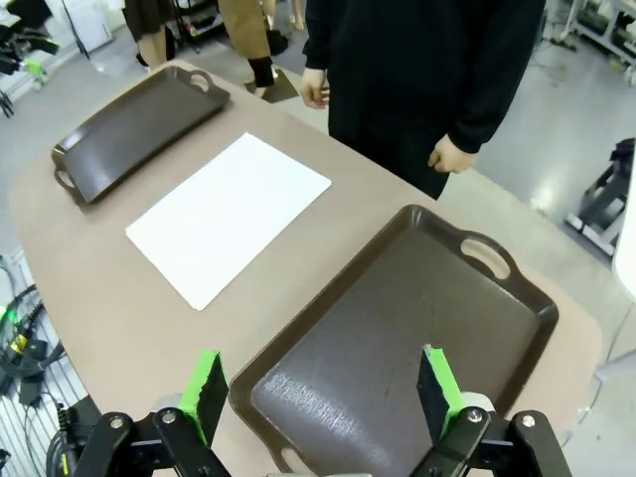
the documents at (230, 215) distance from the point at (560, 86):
117.7 in.
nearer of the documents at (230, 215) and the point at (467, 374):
The point at (467, 374).
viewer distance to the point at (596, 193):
64.8 in.
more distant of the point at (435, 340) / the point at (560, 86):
The point at (560, 86).
